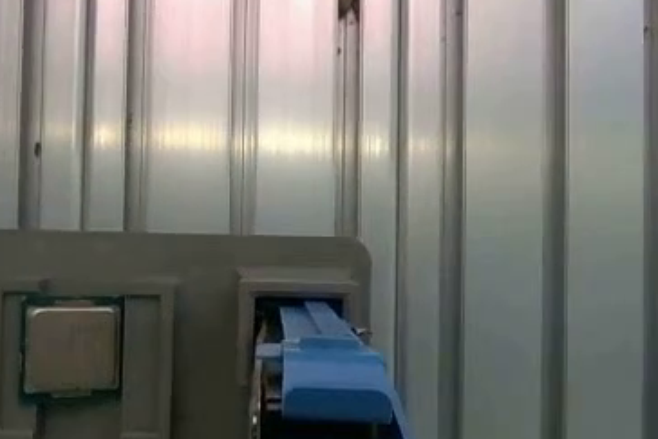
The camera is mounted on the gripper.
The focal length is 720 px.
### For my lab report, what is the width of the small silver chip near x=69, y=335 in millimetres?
about 31 millimeters

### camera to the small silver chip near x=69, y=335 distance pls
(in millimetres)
about 251 millimeters

